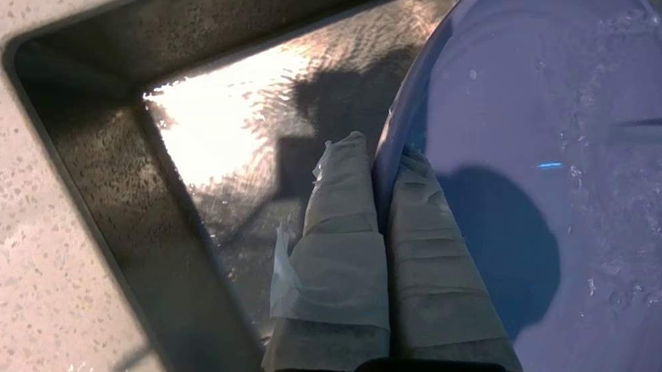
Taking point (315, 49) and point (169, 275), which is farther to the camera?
point (315, 49)

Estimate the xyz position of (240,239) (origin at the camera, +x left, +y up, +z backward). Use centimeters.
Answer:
(10.4, -6.1, -49.4)

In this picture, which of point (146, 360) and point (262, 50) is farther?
point (262, 50)

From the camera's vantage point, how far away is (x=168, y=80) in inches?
17.46

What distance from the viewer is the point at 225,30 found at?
1.248ft

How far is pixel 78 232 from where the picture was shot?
244 millimetres

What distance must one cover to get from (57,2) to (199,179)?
0.839ft

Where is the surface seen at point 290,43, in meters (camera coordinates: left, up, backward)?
(0.045, 0.156, -0.467)

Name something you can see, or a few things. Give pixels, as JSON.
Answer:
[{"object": "lilac plate", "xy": [546, 156]}]

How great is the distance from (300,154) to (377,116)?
0.332 ft

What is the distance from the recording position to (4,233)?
0.779ft

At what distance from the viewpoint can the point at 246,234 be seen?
494 mm

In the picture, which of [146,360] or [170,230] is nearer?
[146,360]

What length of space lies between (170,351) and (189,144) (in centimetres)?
24.3

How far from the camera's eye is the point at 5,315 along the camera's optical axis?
24.2 cm

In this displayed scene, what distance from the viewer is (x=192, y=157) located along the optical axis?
463 mm

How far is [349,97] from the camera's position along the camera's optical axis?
49.5cm

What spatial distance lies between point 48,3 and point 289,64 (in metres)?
0.27
